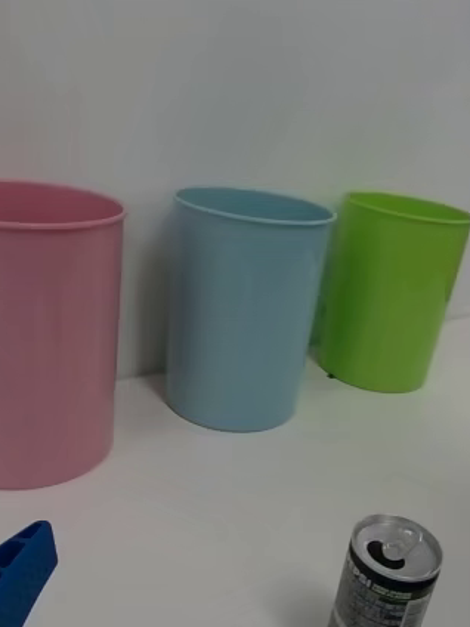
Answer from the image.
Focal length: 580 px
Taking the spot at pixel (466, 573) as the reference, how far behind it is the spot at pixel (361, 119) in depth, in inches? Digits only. 11.8
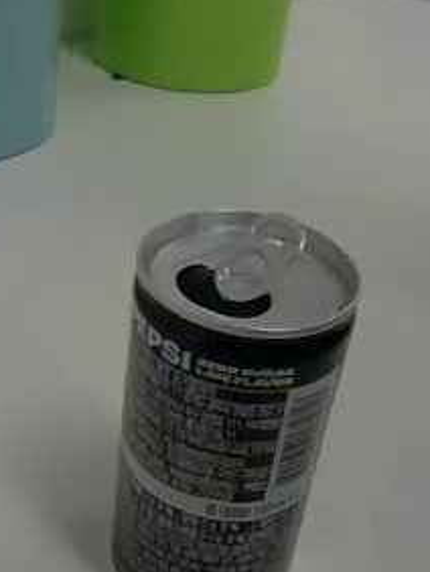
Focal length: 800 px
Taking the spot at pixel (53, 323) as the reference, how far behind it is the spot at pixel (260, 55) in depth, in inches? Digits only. 10.2
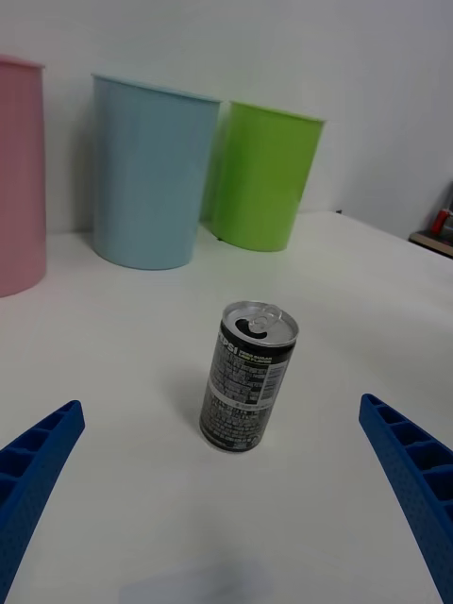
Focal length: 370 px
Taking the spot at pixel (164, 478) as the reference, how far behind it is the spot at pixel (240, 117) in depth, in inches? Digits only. 13.0
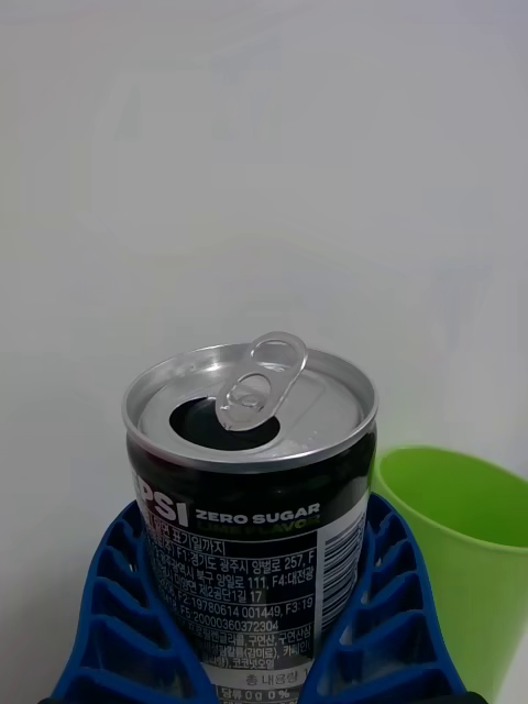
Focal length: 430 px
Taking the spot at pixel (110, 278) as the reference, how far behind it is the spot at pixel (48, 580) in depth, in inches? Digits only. 1.5
